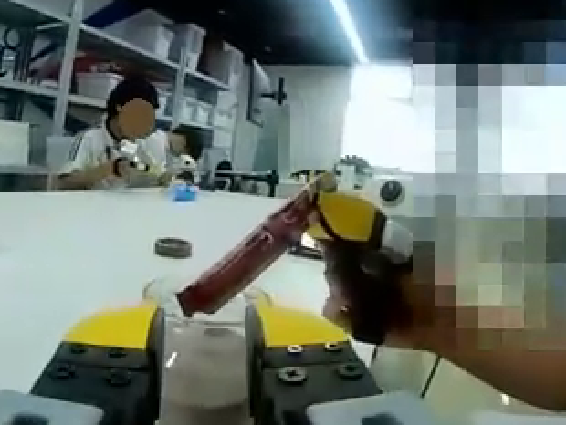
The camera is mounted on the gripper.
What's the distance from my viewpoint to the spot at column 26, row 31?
2.39 metres
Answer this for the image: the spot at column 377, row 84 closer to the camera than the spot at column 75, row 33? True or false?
false
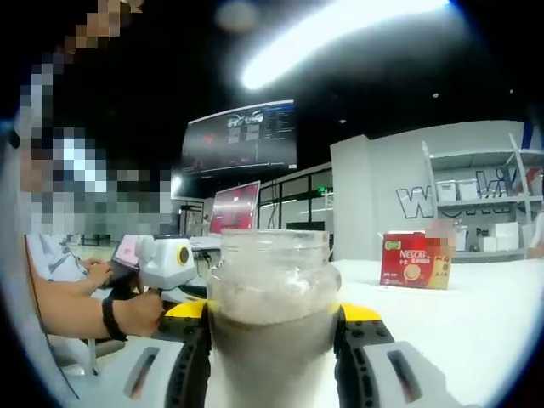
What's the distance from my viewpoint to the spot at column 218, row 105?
2.02 metres
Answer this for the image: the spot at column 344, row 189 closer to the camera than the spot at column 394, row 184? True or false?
false
